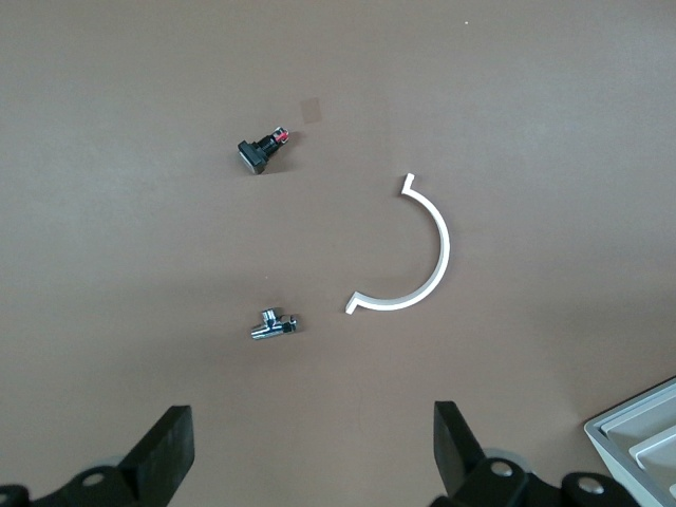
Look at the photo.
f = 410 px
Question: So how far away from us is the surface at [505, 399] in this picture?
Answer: 55.5 centimetres

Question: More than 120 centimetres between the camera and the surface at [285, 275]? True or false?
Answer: false

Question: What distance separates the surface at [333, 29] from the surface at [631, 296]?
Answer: 50.9 centimetres

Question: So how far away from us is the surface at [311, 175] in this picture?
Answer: 52.8 centimetres

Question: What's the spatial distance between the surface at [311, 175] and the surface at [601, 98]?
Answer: 36.8 centimetres

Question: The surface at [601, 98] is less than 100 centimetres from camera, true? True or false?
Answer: true

